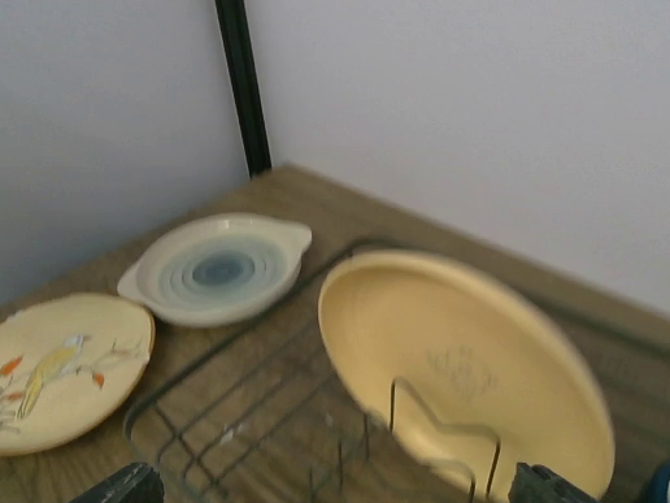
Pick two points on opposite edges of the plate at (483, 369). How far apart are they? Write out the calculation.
Real size ≈ 19.2 cm
Opposite edges: (329, 272), (608, 481)
Apparent size = √((608 − 329)² + (481 − 272)²) = 349 px
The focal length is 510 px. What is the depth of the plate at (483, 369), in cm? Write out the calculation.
Depth = focal length × real size ÷ apparent size = 510 × 19.2 ÷ 349 = 28.1 cm
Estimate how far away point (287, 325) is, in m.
0.520
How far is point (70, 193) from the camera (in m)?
0.658
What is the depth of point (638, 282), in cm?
49.4
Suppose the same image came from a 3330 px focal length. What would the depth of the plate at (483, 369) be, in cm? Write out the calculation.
Depth = focal length × real size ÷ apparent size = 3330 × 19.2 ÷ 349 = 183.2 cm
